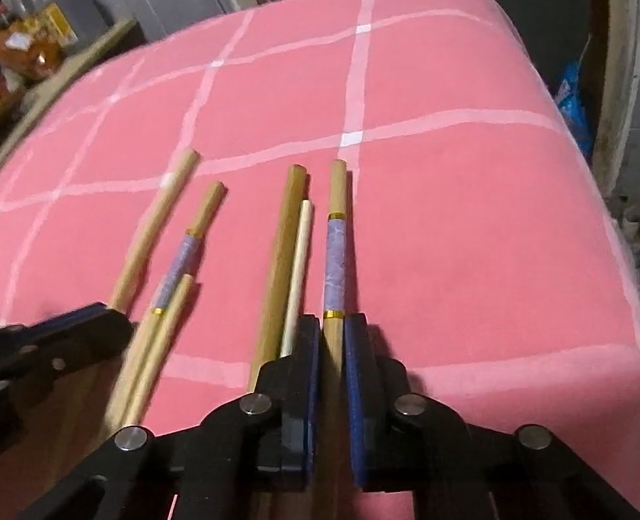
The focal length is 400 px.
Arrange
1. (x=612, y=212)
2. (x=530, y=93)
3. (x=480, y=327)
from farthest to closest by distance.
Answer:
(x=612, y=212) > (x=530, y=93) > (x=480, y=327)

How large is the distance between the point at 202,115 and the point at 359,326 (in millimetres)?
180

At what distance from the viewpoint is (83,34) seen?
1.910 ft

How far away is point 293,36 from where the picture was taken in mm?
248

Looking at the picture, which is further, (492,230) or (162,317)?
(162,317)

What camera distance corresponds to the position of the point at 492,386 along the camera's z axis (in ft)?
0.343

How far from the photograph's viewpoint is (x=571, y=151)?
0.456ft

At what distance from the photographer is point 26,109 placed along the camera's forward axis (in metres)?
0.506

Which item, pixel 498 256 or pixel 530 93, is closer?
pixel 498 256

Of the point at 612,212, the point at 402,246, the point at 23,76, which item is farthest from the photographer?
the point at 612,212

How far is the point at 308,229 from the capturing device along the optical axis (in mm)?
154

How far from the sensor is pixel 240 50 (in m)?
0.262

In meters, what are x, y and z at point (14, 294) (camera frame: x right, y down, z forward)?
(-0.197, 0.027, 0.204)

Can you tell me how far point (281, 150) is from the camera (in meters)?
0.186

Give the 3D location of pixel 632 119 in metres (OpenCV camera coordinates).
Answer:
(0.688, -0.289, 0.642)

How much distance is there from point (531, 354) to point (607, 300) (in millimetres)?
33

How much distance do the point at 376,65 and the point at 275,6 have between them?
0.544ft

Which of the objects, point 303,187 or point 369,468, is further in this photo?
point 303,187

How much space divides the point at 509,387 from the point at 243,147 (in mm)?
164

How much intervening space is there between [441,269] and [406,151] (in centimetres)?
5.6

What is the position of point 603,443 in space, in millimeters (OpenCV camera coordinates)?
(78, 53, 83)

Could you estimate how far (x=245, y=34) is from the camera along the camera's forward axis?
0.912ft

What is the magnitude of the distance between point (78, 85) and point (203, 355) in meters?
0.430
